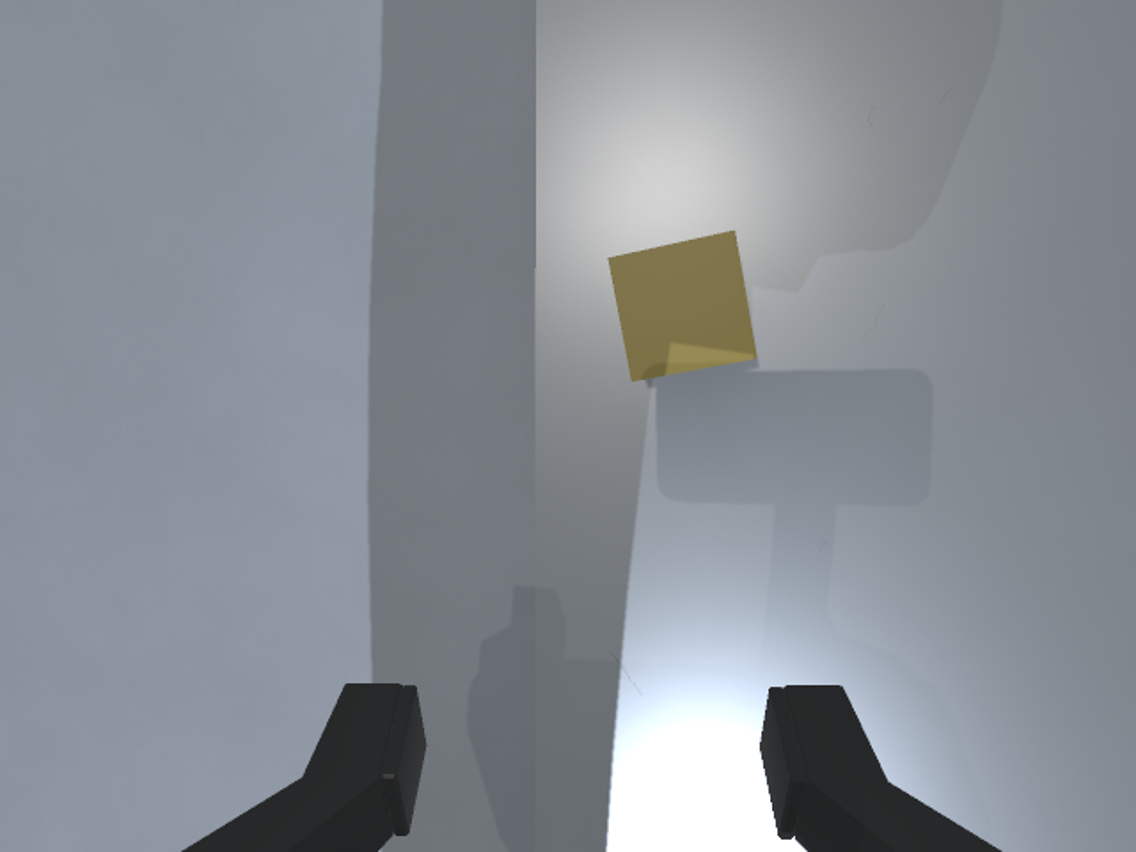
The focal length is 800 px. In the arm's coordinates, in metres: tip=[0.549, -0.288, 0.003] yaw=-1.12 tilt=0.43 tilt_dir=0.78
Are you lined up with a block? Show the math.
Block: at (682, 306)
Where the gripper would land: (639, 555)
Error right in the picture: about 0.012 m
Error up in the picture: about 0.070 m
Picture right, in the arm's axes = (cos(yaw), sin(yaw)) = (cos(-1.12), sin(-1.12)) = (0.436, -0.900)
Picture up, in the arm's axes = (-sin(yaw), cos(yaw)) = (0.900, 0.436)
Move = error right * picture right + error up * picture up = 0.012 * (0.436, -0.900) + 0.070 * (0.900, 0.436) = (0.068, 0.020) m
Target = tip + move = (0.549, -0.288) + (0.068, 0.020) = (0.617, -0.268) m
Distance to move = sqrt(0.068^2 + 0.020^2) = 0.071 m
Lined up (within 0.02 m)? 0.071 >= 0.02, so no
